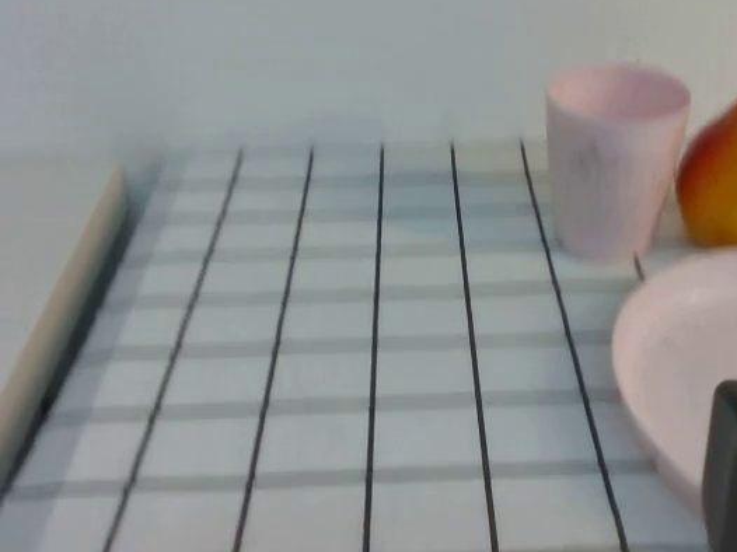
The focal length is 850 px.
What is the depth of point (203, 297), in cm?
44.7
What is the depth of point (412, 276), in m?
0.46
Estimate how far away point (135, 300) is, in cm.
44.6
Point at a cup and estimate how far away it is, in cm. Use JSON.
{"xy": [614, 188], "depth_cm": 45.4}
